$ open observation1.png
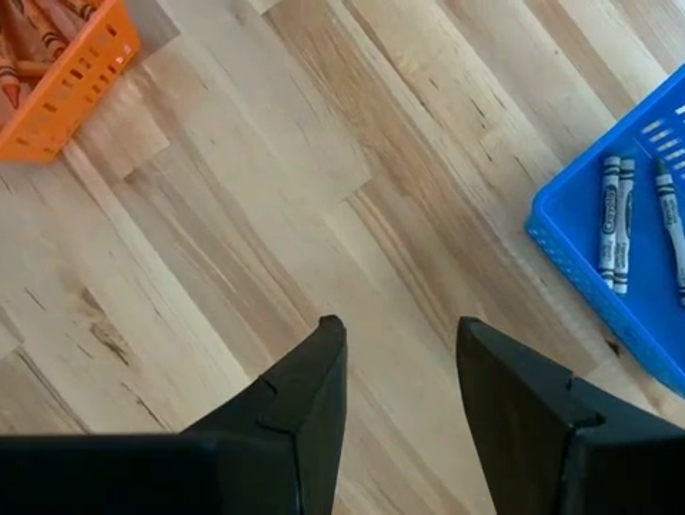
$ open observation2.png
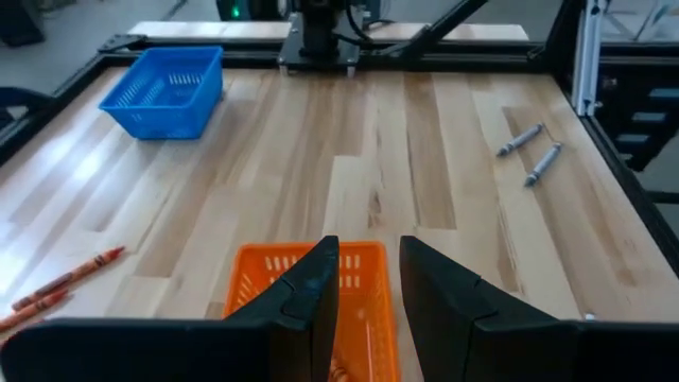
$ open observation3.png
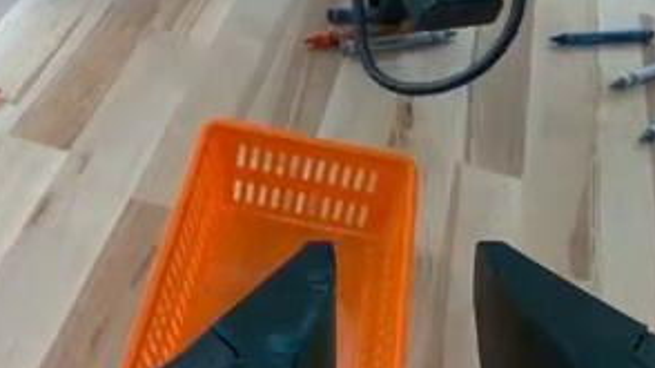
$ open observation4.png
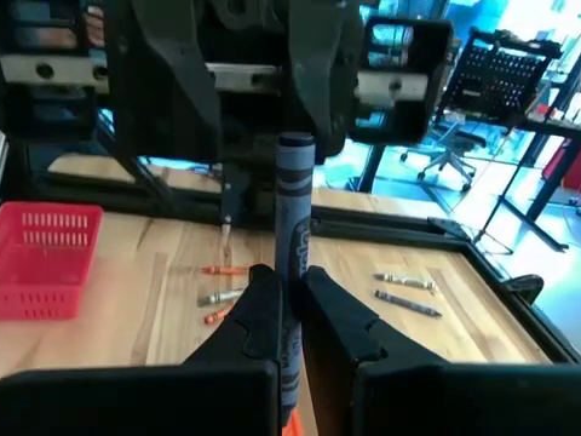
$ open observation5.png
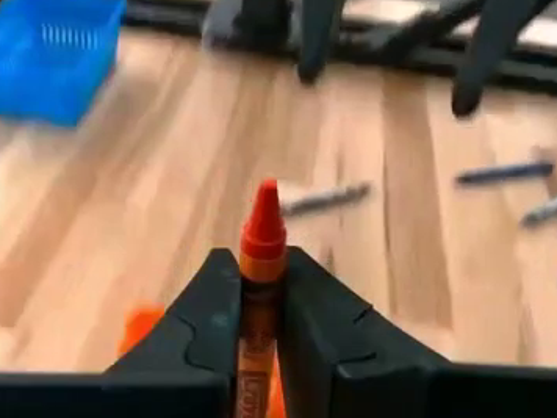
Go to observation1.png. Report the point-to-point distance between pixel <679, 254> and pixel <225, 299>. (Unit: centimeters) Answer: 26.5 centimetres
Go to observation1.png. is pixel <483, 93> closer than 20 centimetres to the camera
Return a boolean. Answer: false
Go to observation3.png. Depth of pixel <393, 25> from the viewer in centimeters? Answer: 51.2 centimetres
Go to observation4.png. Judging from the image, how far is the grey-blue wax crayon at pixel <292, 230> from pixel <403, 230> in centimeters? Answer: 65.0 centimetres
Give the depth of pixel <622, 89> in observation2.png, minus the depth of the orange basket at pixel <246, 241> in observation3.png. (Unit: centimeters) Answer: 12.8 centimetres
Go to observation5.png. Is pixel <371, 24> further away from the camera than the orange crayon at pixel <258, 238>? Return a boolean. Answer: true
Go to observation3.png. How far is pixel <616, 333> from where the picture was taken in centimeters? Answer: 7.4 centimetres
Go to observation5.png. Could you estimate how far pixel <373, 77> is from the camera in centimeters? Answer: 54.1 centimetres
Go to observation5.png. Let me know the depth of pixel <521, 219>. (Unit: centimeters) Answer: 41.9 centimetres
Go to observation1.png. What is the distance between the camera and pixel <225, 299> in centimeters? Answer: 27.0 centimetres
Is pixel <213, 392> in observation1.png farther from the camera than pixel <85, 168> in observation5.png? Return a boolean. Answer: false
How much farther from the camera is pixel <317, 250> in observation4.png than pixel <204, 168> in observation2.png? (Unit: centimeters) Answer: 21.0 centimetres
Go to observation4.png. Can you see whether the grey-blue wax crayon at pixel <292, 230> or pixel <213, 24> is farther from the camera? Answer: pixel <213, 24>
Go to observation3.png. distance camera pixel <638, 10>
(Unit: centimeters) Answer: 58.8 centimetres
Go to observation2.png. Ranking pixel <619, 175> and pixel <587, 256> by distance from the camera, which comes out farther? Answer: pixel <619, 175>
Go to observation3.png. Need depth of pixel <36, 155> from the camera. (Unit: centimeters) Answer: 41.4 centimetres
